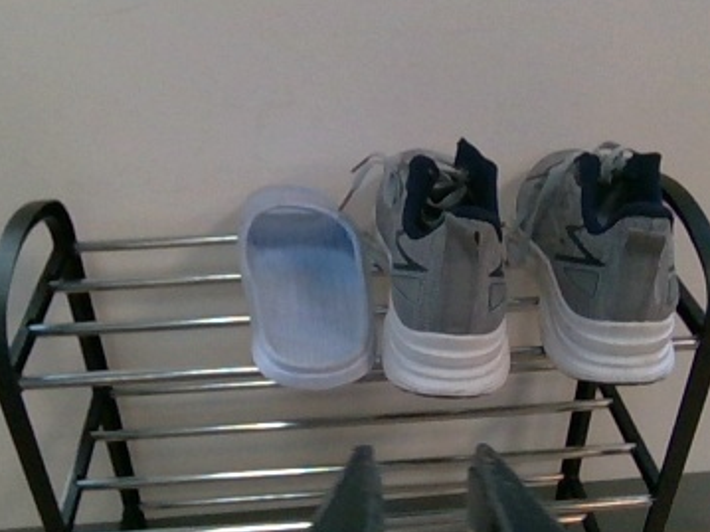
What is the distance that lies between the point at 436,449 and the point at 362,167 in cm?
40.8

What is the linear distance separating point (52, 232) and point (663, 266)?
451mm

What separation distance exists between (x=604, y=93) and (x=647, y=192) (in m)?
0.181

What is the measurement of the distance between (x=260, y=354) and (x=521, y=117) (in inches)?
11.89

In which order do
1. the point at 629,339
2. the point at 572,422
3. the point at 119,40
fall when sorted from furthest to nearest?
the point at 572,422
the point at 119,40
the point at 629,339

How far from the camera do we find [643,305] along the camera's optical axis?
461 mm

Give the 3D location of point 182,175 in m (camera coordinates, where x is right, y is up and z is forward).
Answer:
(-0.142, 0.075, 0.655)

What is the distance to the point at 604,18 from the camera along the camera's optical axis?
608 mm

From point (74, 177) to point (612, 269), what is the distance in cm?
43.1

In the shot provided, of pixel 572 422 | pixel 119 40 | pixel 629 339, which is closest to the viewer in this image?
pixel 629 339

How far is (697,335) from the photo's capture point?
54.2 centimetres

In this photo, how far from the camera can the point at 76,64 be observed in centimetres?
59.8

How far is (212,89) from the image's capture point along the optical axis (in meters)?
0.618

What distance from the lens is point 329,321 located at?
1.738 feet

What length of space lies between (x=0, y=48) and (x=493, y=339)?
1.372 ft

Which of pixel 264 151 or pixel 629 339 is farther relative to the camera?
pixel 264 151

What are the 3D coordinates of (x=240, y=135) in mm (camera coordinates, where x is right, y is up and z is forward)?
(-92, 105, 641)

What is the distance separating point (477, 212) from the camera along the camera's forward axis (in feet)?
1.435

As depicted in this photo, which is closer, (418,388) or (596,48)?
(418,388)

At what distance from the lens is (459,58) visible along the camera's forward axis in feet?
2.024

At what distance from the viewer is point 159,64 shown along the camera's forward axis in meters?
0.603

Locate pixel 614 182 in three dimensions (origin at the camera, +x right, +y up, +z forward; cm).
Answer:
(17.3, 5.5, 52.8)
